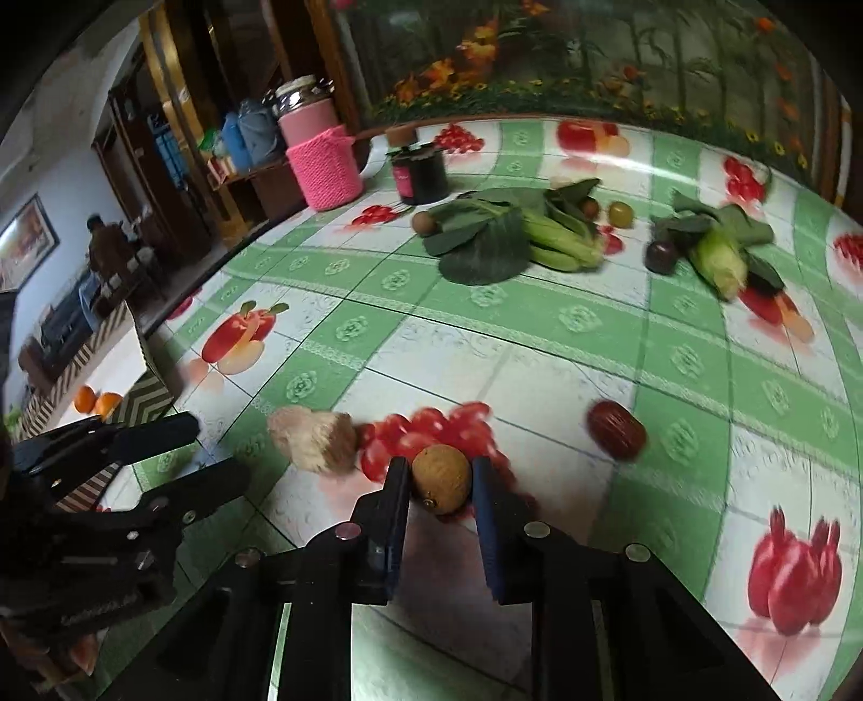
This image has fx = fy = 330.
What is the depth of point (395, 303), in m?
0.21
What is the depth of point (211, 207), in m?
1.66
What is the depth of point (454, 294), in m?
0.21
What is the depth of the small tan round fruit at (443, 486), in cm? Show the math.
Physical size ≈ 2.5 cm
Edges: (437, 445), (447, 513)
Size in pixels = √((447 − 437)² + (513 − 445)²) = 69 px
Depth = focal length × physical size / size in pixels = 330 × 2.5 / 69 = 12.0 cm
